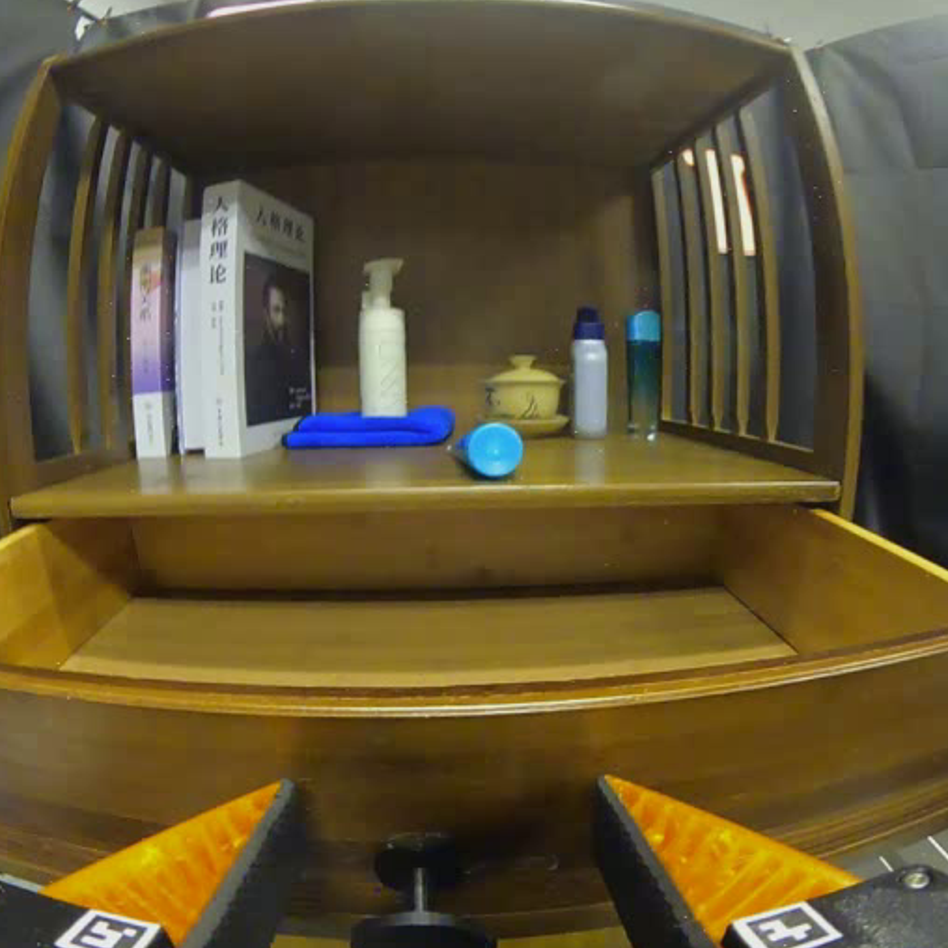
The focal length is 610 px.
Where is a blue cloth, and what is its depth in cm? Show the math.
Pixel: (338, 428)
Edges: (293, 430), (453, 425)
Size in the image = sqrt((453 - 293)**2 + (430 - 425)**2) = 160 px
Real size ~ 13.8 cm
Distance from the camera = focal length * real size / size in the image = 610 * 13.8 / 160 = 52.6 cm
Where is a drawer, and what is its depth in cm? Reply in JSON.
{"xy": [437, 661], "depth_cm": 37.0}
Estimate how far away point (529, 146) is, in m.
0.530
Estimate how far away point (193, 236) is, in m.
0.436
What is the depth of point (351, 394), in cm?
64.9
